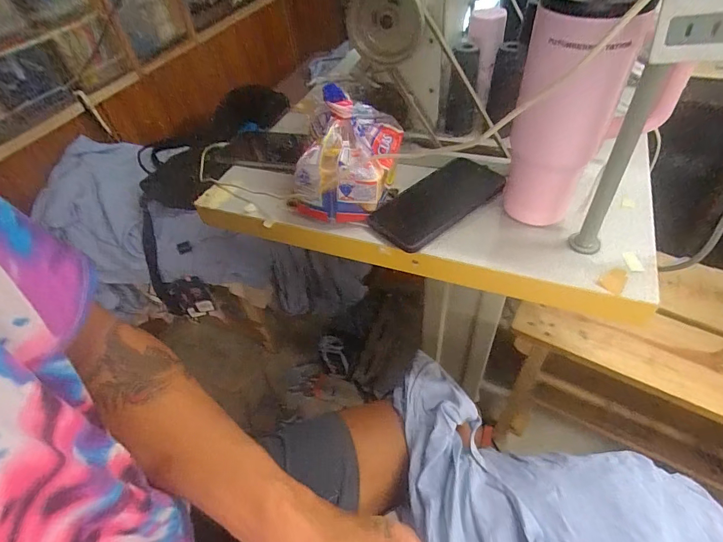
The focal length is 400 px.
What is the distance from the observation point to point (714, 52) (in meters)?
0.249

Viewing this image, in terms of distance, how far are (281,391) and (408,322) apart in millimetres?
425

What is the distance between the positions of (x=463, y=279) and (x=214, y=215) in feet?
1.080

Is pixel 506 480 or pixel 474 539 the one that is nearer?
pixel 474 539

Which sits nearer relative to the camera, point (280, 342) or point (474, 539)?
point (474, 539)

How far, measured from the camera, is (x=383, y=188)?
45.1cm

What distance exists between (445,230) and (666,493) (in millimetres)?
350

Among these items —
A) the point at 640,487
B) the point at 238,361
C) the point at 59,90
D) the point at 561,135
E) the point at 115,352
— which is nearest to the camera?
the point at 115,352

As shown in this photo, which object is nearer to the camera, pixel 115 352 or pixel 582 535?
pixel 115 352

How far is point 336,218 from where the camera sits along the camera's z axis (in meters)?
0.473

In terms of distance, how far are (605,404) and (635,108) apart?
0.798 meters

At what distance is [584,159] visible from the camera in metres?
0.381

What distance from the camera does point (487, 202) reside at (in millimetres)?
473

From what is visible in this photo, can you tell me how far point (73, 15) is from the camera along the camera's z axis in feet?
2.625

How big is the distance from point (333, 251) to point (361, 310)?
2.653 feet

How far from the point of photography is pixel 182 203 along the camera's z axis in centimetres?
83.7

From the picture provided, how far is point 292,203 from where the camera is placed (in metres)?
0.497

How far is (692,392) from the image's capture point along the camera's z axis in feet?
1.941

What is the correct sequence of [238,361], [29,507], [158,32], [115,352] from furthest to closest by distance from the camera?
[238,361] → [158,32] → [115,352] → [29,507]

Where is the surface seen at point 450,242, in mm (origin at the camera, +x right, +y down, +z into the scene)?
(99, -31, 448)

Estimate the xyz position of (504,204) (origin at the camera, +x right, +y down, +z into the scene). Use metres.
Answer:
(0.160, -0.074, 0.450)

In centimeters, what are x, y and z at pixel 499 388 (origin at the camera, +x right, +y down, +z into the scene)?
(37.9, 32.4, 110.9)

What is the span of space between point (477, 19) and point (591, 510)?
579 mm
